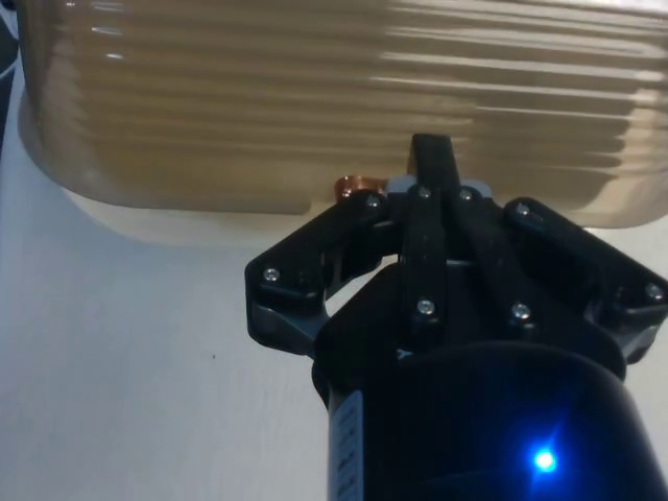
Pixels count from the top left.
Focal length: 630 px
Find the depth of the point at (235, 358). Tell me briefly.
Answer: Measured from the camera, the point at (235, 358) is 52.4 centimetres away.
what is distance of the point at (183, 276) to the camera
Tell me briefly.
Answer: The z-distance from the camera to the point at (183, 276) is 50.5 centimetres.
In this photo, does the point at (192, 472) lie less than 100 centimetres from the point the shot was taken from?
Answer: yep
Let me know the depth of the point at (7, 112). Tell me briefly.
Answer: The camera is separated from the point at (7, 112) by 47.3 centimetres.
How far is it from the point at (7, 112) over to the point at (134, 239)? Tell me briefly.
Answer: A string stretched from the point at (7, 112) to the point at (134, 239) would measure 12.8 centimetres.
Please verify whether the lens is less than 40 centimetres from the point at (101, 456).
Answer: nope
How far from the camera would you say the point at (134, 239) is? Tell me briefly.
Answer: Looking through the camera, the point at (134, 239) is about 49.6 centimetres away.
